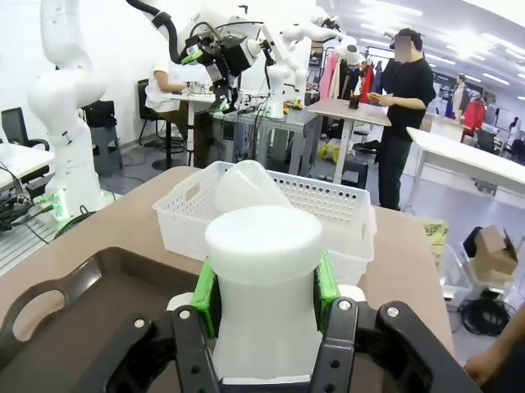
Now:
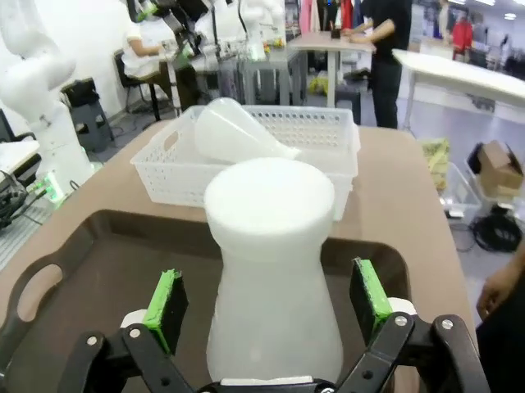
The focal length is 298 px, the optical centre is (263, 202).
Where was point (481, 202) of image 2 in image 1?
[472, 285]
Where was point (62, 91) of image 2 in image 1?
[82, 108]
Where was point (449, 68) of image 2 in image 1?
[458, 151]
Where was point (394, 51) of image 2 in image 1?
[408, 128]
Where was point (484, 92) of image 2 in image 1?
[488, 177]
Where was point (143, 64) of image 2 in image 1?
[165, 100]
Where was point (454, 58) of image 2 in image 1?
[463, 139]
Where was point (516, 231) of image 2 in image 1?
[504, 315]
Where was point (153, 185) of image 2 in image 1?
[170, 233]
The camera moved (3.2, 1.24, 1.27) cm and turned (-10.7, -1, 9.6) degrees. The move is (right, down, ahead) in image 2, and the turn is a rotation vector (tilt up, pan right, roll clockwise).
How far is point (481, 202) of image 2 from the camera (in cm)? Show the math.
Match in image 1: (472, 285)
Lens distortion: too large to triangulate
Estimated depth ~ 148.0 cm
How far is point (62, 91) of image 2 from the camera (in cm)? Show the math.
Match in image 1: (82, 108)
Lens distortion: too large to triangulate
Estimated depth ~ 223.7 cm
